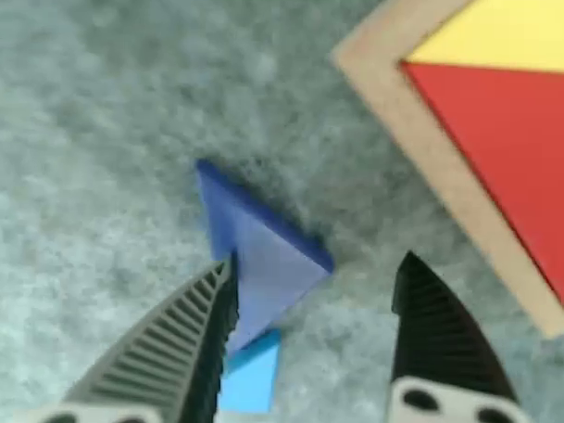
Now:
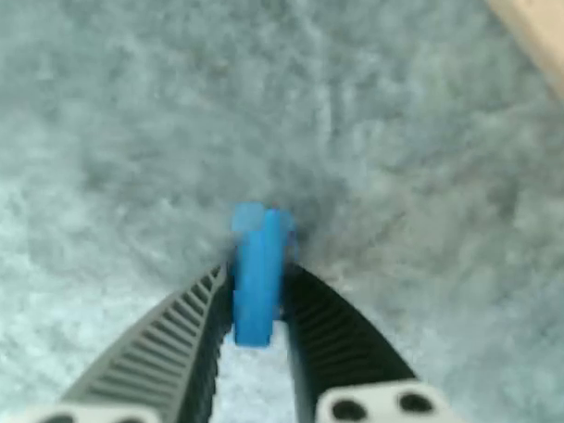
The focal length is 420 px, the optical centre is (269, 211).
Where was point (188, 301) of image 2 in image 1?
on the gripper
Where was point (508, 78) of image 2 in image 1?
[446, 246]
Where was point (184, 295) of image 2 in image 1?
on the gripper
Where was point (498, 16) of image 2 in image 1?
[444, 206]
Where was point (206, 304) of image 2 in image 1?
on the gripper
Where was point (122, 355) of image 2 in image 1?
on the gripper
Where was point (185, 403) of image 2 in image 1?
on the gripper
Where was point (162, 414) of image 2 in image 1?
on the gripper
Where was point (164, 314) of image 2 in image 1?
on the gripper
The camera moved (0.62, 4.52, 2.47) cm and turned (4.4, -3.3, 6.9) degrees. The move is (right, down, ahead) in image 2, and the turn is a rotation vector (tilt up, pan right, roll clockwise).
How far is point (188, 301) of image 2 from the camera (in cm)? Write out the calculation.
Match in image 1: it moves with the camera, so can't triangulate
Estimated depth ≈ 10.3 cm
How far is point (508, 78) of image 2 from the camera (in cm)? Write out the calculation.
Match in image 1: (446, 246)
Lens distortion: small
Corrected for the turn = (446, 246) rotated by (-4.4, 3.3, -6.9) degrees = (482, 256)
Disparity in y = 256 - 78 = 178 px
Pixels from centre = 256 - 211 = 45 px
Depth = (focal length × move down - pixels from centre × move ahead) / disparity = (420 × 4.52 - 45 × 2.47) / 178 = (1898.4 - 111.15) / 178 = 1787.25 / 178 = 10.0 cm
